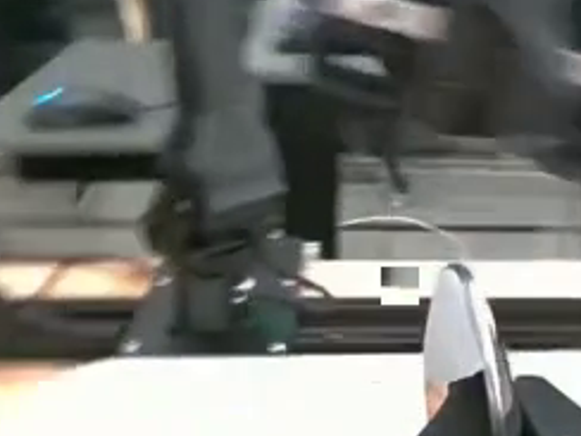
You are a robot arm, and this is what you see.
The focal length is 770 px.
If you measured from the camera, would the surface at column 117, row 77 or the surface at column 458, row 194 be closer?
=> The surface at column 117, row 77 sits closer.
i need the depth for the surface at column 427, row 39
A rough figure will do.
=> I'd estimate 24 centimetres.
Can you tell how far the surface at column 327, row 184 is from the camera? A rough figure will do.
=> Its depth is about 93 centimetres.
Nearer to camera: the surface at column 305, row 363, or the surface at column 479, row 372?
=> Should be the surface at column 479, row 372.
